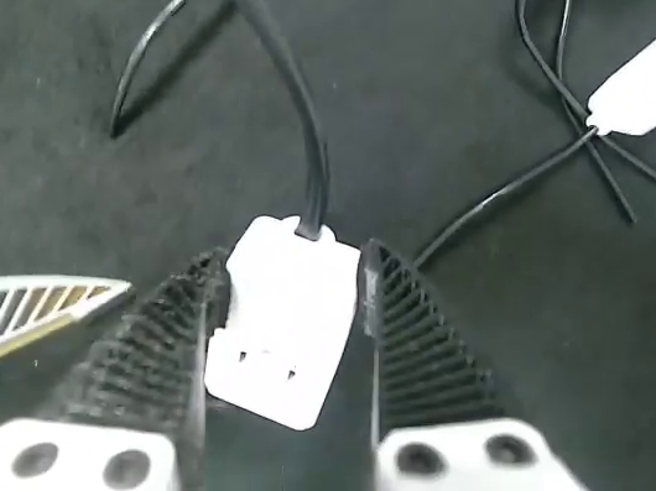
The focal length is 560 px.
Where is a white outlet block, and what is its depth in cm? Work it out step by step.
Pixel: (281, 324)
Endpoints: (250, 411), (307, 240)
Span in the image = √((307 - 250)² + (411 - 240)²) = 180 px
Actual span ≈ 4.3 cm
Depth = focal length · actual span / span in the image = 560 · 4.3 / 180 = 13.4 cm
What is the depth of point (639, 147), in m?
0.258
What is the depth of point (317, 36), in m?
0.252
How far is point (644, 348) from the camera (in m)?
0.268
